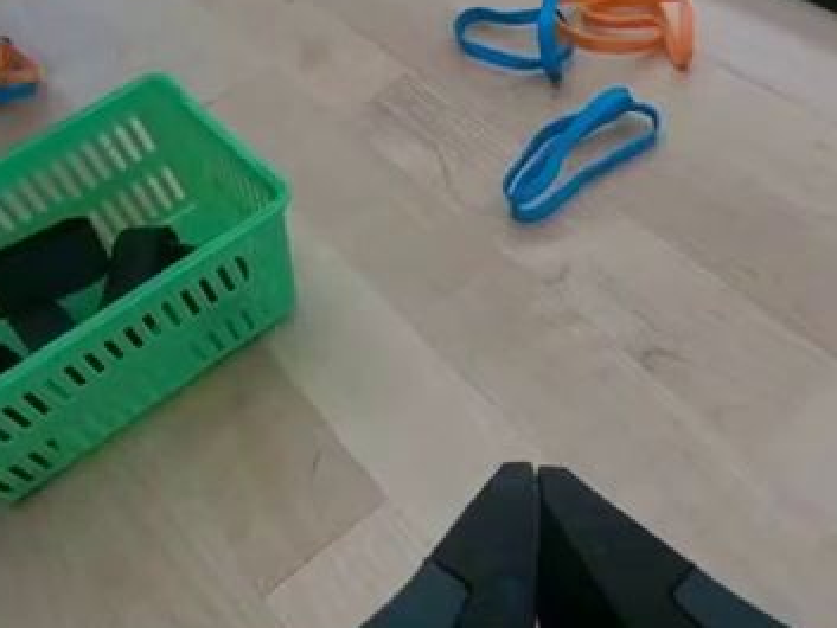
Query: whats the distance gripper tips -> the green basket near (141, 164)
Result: It measures 27.2 cm.
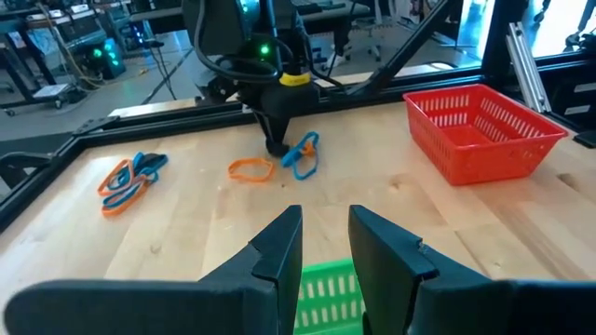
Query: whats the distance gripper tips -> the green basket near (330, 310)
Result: It measures 12.1 cm.
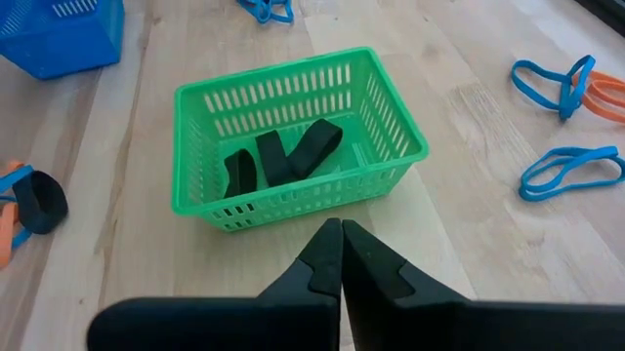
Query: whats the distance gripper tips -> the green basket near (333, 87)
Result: It measures 17.4 cm.
